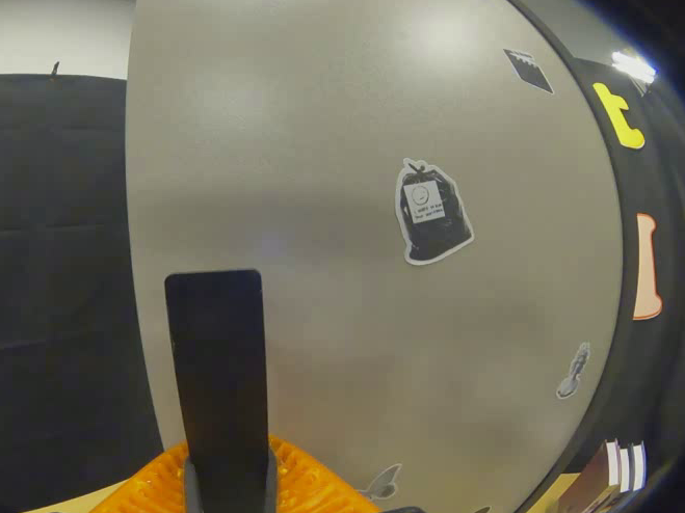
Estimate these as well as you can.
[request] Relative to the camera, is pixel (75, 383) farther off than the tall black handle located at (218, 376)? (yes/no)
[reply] yes
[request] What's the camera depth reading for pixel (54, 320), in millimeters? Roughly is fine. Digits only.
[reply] 586
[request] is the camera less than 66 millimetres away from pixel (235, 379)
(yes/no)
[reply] no
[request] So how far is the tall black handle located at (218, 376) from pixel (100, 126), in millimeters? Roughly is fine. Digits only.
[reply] 1024
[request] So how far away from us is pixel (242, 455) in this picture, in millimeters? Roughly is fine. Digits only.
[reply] 99
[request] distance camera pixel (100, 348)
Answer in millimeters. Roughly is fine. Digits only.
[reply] 683
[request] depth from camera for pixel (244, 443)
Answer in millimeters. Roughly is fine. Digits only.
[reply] 99
